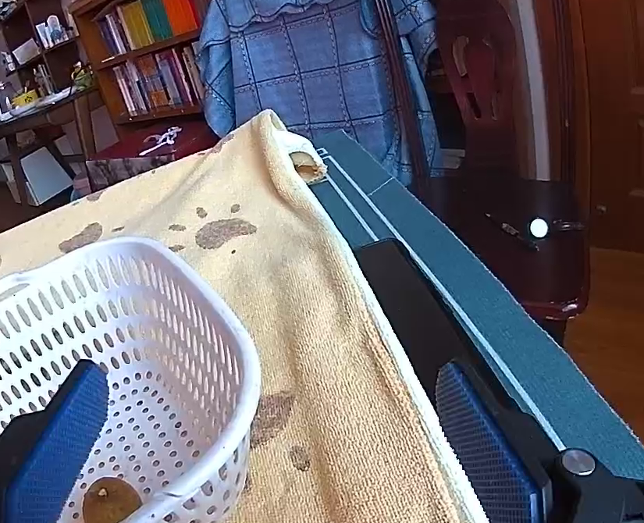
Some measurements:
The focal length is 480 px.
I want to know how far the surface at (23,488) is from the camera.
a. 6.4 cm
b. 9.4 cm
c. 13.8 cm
a
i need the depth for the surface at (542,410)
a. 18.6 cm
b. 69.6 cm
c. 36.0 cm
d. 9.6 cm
a
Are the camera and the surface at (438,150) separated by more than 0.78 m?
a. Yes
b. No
a
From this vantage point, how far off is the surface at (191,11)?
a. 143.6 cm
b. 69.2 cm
a
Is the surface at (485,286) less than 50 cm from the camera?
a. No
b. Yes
b
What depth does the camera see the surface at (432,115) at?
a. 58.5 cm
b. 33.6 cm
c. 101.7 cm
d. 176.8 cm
c
